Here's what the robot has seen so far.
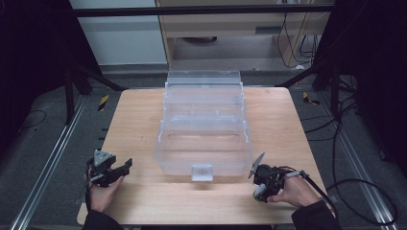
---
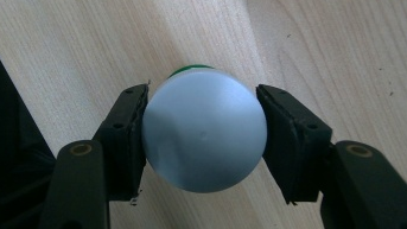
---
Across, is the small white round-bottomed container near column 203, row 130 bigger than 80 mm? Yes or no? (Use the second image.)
no
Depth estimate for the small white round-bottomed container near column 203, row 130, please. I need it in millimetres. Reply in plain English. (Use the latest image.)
The camera is 78 mm from the small white round-bottomed container near column 203, row 130.
